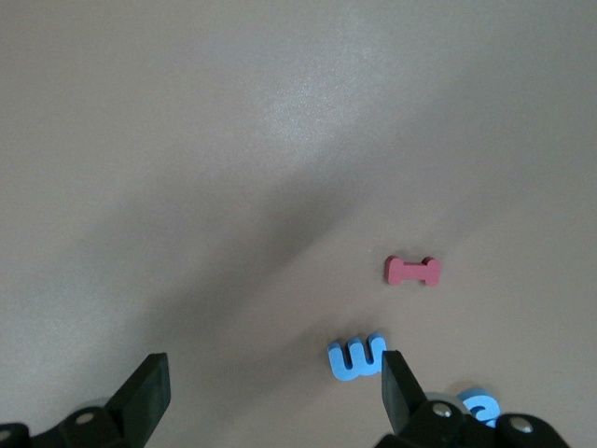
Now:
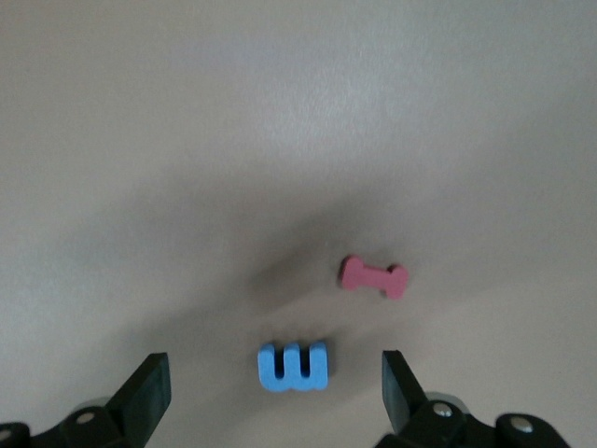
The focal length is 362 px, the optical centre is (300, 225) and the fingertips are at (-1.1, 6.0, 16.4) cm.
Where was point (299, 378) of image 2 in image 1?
[366, 365]
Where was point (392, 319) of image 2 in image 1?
[434, 304]
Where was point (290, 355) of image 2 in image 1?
[355, 347]
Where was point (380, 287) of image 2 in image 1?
[419, 279]
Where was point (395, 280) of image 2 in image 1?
[431, 270]
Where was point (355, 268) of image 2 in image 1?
[397, 266]
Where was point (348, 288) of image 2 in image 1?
[394, 284]
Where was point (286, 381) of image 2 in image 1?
[355, 370]
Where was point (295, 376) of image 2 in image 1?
[362, 364]
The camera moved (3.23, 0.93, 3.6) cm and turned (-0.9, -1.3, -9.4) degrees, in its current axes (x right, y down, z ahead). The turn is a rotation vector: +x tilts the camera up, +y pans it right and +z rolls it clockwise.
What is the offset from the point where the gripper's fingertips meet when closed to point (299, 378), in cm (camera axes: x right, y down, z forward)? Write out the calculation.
Same point in image 1: (366, 365)
Lens distortion: small
Without the rotation = (366, 365) rotated by (0.9, 1.3, 9.4) degrees = (351, 369)
Disparity in x = 351 - 299 = 52 px
Pixels from centre = 351 - 300 = 51 px
Depth = (focal length · move right - pixels from centre · move ahead) / disparity = (362 · 3.23 - 51 · 3.6) / 52 = (1169.26 - 183.6) / 52 = 985.66 / 52 = 19.0 cm
Right of the camera = (x - centre x) · depth / focal length = (299 - 300) · 19.0 / 362 = -0.1 cm
Down from the camera = (y - centre y) · depth / focal length = (378 - 225) · 19.0 / 362 = 8.0 cm
Offset = (right, down, depth) - fingertips = (-0.1, 8.0, 19.0) - (-1.1, 6.0, 16.4) = (1.0, 2.0, 2.6) cm
If I closed now, would that point be between the fingertips? no
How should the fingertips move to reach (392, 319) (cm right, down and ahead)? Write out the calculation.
Same point in image 1: (434, 304)
Lens distortion: small
Without the rotation = (434, 304) rotated by (0.9, 1.3, 9.4) degrees = (428, 320)
Disparity in x = 428 - 392 = 36 px
Pixels from centre = 428 - 300 = 128 px
Depth = (focal length · move right - pixels from centre · move ahead) / disparity = (362 · 3.23 - 128 · 3.6) / 36 = (1169.26 - 460.8) / 36 = 708.46 / 36 = 19.7 cm
Right of the camera = (x - centre x) · depth / focal length = (392 - 300) · 19.7 / 362 = 5.0 cm
Down from the camera = (y - centre y) · depth / focal length = (319 - 225) · 19.7 / 362 = 5.1 cm
Offset = (right, down, depth) - fingertips = (5.0, 5.1, 19.7) - (-1.1, 6.0, 16.4) = (6.1, -0.9, 3.3) cm
If I closed now, would that point be between the fingertips? no
